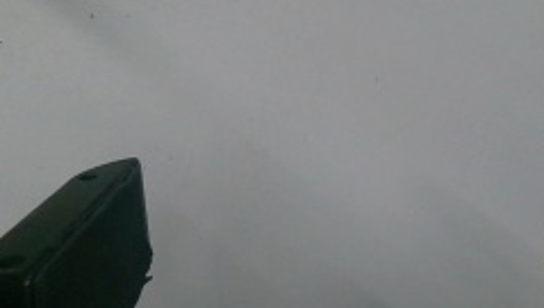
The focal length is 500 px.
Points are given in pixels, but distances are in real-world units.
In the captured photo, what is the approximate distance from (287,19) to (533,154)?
0.097 meters

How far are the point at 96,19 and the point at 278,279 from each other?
0.346 ft

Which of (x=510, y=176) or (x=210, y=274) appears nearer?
(x=210, y=274)

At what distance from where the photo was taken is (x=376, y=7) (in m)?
0.190

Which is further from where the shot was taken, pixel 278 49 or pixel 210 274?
pixel 278 49

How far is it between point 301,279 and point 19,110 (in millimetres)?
90

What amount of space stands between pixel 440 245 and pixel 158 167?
0.263 feet

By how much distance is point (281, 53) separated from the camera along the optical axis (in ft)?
0.553

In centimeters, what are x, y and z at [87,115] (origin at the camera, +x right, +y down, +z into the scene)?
(-5.2, -1.1, 14.4)

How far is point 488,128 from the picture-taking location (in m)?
0.161

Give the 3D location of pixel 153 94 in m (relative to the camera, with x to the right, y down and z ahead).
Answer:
(-0.035, -0.018, 0.151)

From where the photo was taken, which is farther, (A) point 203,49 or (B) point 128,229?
(A) point 203,49

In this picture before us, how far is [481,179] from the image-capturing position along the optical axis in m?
0.149

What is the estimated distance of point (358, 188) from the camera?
141mm

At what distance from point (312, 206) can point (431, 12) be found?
0.106m

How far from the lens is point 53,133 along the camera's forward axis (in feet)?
0.457

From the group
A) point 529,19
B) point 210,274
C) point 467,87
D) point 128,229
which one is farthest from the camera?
point 529,19

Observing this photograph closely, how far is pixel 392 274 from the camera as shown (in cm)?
12.7

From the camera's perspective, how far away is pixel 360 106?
0.160m

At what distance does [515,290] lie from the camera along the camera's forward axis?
0.422 ft

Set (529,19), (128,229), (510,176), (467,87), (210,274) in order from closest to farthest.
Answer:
(128,229) → (210,274) → (510,176) → (467,87) → (529,19)

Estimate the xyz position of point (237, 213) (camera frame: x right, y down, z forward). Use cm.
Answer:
(-0.9, 1.6, 13.2)
